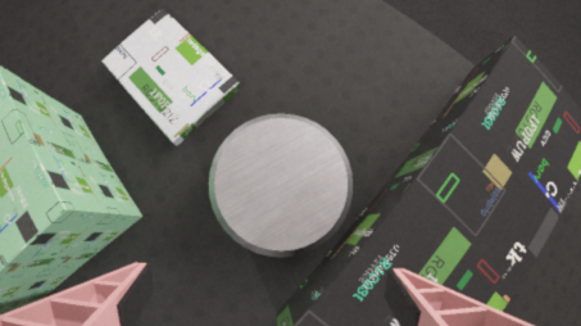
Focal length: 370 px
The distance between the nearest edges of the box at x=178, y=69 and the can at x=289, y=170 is 27 millimetres.
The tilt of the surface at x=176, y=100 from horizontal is 0 degrees.
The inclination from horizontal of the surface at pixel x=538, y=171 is 0 degrees.
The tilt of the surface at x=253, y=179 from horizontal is 0 degrees.
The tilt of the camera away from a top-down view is 10 degrees.
